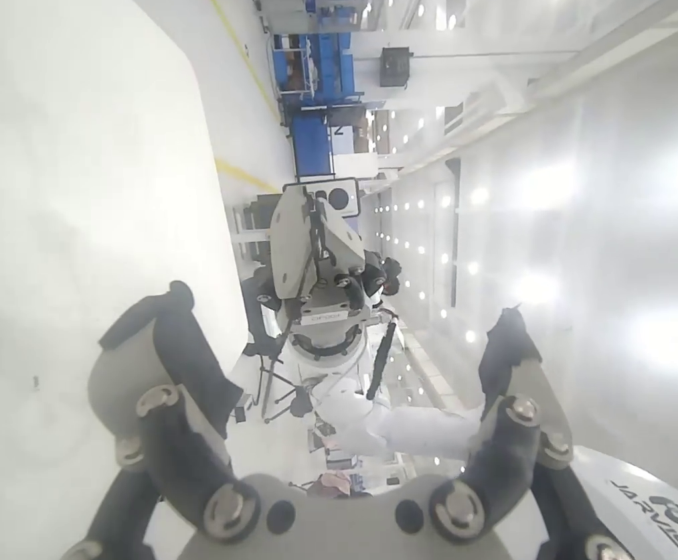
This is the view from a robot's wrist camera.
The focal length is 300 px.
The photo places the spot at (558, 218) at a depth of 3.83 meters.
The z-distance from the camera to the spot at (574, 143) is 3.66 meters.
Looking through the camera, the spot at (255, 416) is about 2.77 meters away.
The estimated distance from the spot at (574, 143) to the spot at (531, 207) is 0.86 meters.
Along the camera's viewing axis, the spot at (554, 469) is 0.07 meters out.
